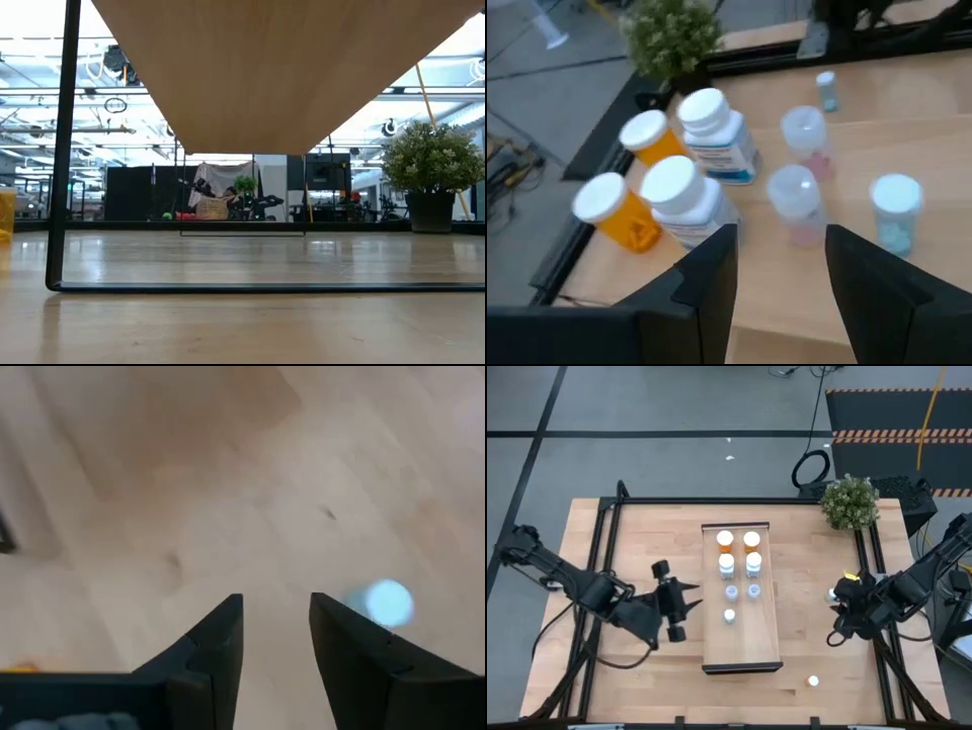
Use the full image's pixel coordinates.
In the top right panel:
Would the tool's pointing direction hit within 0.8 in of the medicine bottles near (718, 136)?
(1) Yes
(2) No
(2) No
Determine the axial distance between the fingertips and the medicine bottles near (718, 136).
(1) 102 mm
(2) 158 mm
(2) 158 mm
